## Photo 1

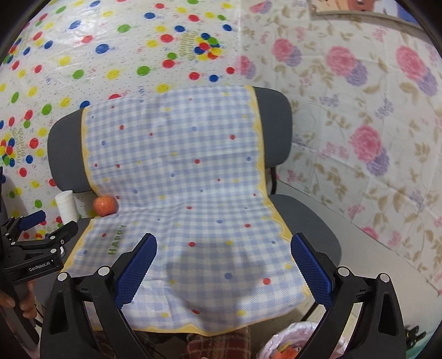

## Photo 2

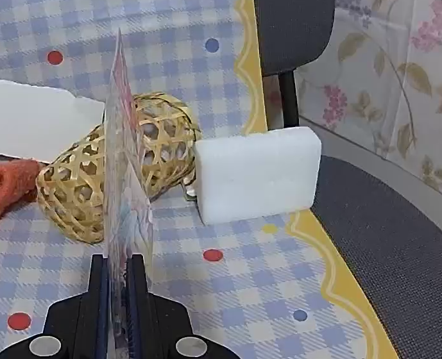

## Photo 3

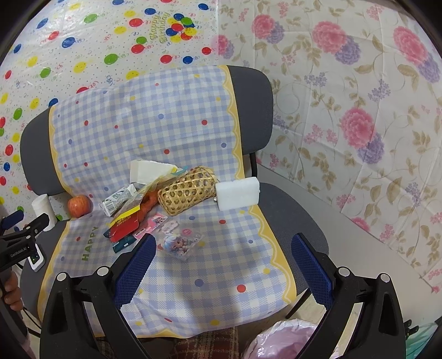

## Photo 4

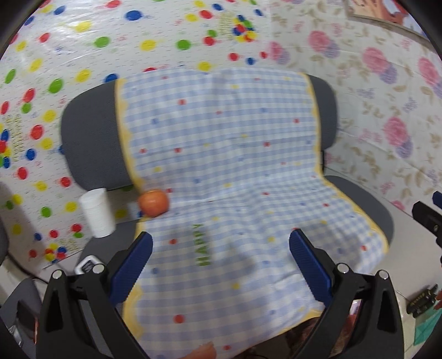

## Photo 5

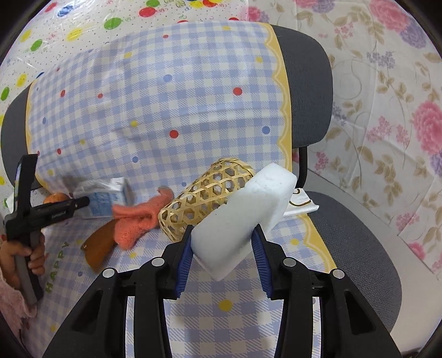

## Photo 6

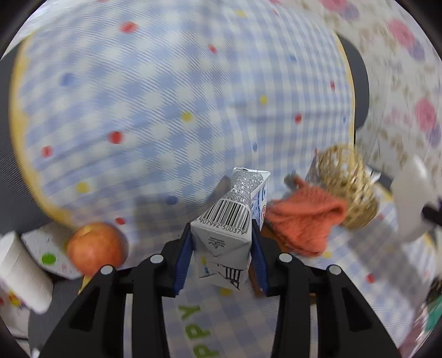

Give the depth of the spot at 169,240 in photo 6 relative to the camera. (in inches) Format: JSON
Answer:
{"estimate_in": 9.0}
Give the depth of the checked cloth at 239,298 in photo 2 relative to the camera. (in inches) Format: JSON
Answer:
{"estimate_in": 10.4}
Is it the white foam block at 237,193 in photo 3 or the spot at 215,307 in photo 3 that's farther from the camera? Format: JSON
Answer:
{"estimate": "white foam block at 237,193 in photo 3"}
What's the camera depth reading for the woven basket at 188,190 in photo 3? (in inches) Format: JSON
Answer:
{"estimate_in": 15.2}
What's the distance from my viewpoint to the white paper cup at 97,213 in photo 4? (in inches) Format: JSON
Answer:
{"estimate_in": 12.4}
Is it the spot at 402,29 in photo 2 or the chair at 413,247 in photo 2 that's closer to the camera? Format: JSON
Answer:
{"estimate": "chair at 413,247 in photo 2"}
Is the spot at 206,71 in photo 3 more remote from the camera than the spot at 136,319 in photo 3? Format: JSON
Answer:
{"estimate": true}
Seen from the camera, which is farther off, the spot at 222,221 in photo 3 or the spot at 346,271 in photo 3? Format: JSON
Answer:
{"estimate": "spot at 222,221 in photo 3"}
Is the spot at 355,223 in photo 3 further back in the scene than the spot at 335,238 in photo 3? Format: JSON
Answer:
{"estimate": false}
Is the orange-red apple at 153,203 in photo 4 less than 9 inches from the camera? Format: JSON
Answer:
{"estimate": false}
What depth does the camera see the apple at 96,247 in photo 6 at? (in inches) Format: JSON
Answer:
{"estimate_in": 5.8}
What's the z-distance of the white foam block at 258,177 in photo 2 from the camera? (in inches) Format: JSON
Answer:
{"estimate_in": 12.5}
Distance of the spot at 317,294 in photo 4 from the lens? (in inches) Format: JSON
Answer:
{"estimate_in": 2.5}
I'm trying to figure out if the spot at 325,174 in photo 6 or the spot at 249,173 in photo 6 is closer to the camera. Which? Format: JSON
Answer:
{"estimate": "spot at 249,173 in photo 6"}
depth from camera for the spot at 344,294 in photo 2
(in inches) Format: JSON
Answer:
{"estimate_in": 10.5}
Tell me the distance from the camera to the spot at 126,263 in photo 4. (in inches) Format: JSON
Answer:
{"estimate_in": 2.8}
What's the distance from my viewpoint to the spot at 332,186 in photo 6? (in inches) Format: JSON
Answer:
{"estimate_in": 8.4}
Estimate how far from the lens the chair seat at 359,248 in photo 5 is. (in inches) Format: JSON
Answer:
{"estimate_in": 7.4}
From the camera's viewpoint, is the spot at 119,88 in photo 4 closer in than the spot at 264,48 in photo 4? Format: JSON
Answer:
{"estimate": true}
